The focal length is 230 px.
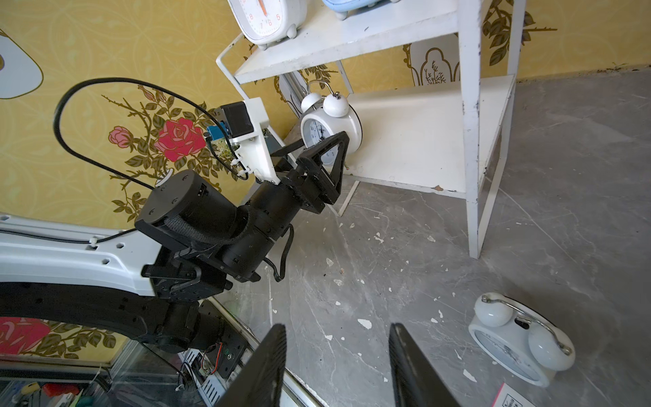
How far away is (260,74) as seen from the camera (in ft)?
0.90

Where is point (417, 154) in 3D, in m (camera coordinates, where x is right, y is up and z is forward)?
(0.120, 0.066, 0.321)

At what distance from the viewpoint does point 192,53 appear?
660 millimetres

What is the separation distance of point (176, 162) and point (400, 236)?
0.66 meters

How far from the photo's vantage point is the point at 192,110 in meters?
0.69

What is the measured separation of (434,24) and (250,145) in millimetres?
184

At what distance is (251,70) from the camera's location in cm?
27.7

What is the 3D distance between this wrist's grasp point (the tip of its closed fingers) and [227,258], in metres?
0.17

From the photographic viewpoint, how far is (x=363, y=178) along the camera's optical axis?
342 millimetres

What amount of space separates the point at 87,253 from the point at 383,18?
336 millimetres

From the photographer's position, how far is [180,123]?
0.67 meters

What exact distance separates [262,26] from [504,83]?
0.33 m

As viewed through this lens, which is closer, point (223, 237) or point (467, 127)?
point (467, 127)

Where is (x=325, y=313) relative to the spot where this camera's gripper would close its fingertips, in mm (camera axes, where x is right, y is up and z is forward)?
(-13, -138, 330)

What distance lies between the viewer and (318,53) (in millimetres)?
213

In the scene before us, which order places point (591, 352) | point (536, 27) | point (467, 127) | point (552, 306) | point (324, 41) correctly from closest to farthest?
point (467, 127)
point (324, 41)
point (591, 352)
point (552, 306)
point (536, 27)

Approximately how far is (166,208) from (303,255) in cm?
35.1

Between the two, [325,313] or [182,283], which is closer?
[182,283]

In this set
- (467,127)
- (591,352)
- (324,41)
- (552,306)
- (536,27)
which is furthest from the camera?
(536,27)

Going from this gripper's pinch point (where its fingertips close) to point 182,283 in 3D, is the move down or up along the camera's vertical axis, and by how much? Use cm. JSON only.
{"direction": "down", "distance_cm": 2.3}

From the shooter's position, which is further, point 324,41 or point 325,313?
point 325,313

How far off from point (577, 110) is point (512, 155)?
0.14 meters

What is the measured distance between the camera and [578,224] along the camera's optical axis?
334mm

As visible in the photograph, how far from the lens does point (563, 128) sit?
420mm

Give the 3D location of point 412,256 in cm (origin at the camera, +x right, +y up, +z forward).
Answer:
(14.4, -8.8, 41.4)

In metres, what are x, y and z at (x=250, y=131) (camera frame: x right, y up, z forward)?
(-0.082, 0.069, 0.229)

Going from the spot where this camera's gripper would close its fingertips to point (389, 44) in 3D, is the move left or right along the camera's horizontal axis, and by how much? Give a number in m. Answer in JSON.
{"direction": "right", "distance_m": 0.044}
